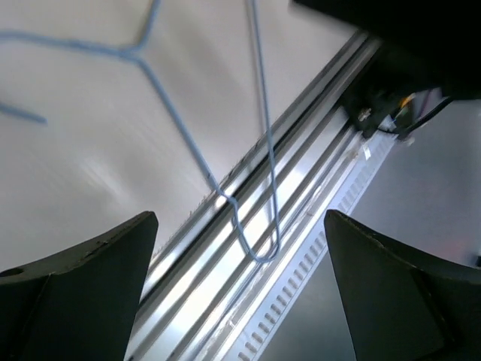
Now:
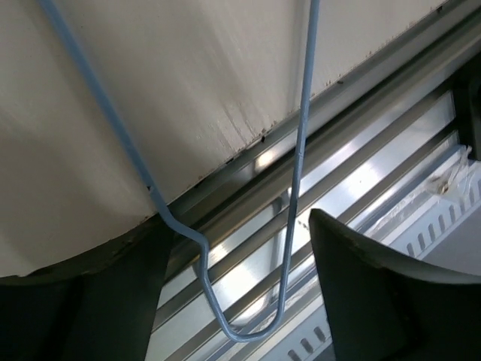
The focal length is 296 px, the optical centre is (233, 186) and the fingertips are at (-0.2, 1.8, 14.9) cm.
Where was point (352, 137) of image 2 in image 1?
[294, 141]
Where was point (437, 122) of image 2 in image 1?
[339, 123]
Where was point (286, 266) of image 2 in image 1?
[277, 220]
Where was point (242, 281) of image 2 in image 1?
[255, 230]
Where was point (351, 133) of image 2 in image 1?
[293, 140]
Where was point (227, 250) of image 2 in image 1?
[245, 213]
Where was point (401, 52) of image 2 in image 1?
[309, 95]
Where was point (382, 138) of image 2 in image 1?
[310, 139]
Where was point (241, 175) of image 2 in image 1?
[244, 173]
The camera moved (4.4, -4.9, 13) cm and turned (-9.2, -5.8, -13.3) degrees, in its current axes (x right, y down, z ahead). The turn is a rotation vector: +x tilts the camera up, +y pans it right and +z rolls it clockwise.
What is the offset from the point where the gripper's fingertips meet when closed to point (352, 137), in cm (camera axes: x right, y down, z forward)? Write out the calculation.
Match in image 1: (294, 141)
Lens distortion: small
Without the rotation = (294, 141) rotated by (9.2, 5.8, 13.3) degrees = (344, 109)
Disparity in y = 109 − 137 = -28 px
Pixels from centre = 109 − 186 = -77 px
Depth = (focal length × move down − pixels from centre × move ahead) ÷ disparity = (296 × (-4.9) − (-77) × 13) ÷ (-28) = (-1450.4 − (-1001)) ÷ (-28) = -449.4 ÷ (-28) = 16.1 cm
Right of the camera = (x − centre x) × depth ÷ focal length = (352 − 233) × 16.1 ÷ 296 = 6.5 cm
Down from the camera = (y − centre y) × depth ÷ focal length = (137 − 186) × 16.1 ÷ 296 = -2.7 cm
From the fingertips = (right, down, depth) − fingertips = (6.5, -2.7, 16.1) − (-0.2, 1.8, 14.9) = (6.7, -4.5, 1.2) cm
Would closing now pinch that exact spot? no
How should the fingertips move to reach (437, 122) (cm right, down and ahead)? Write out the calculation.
Match in image 1: (339, 123)
Lens distortion: too large to triangulate
Depth by eye ≈ 19.3 cm
Right of the camera ≈ 14.0 cm
Down from the camera ≈ -4.3 cm
From the fingertips = (right, down, depth) − fingertips = (14.0, -4.3, 19.3) − (-0.2, 1.8, 14.9) = (14.2, -6.1, 4.4) cm
Would closing now pinch that exact spot? no
